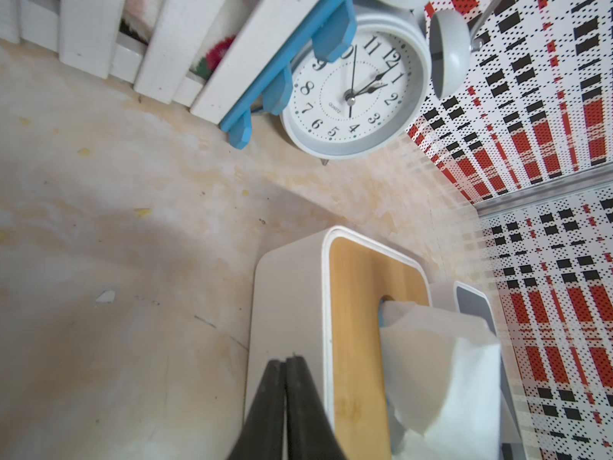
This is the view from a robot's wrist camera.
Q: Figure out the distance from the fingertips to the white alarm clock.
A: My estimate: 18 cm.
